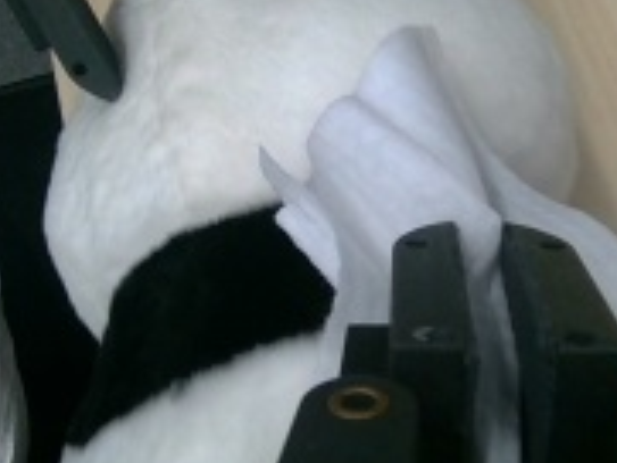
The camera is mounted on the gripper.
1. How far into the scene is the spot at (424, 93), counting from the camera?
Roughly 5.1 inches from the viewpoint.
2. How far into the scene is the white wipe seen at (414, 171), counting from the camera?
Roughly 4.7 inches from the viewpoint.
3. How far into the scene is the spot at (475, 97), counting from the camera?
Roughly 5.9 inches from the viewpoint.
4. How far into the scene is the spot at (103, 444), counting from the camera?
Roughly 5.8 inches from the viewpoint.
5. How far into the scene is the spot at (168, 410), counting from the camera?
Roughly 5.0 inches from the viewpoint.
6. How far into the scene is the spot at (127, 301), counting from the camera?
Roughly 6.3 inches from the viewpoint.
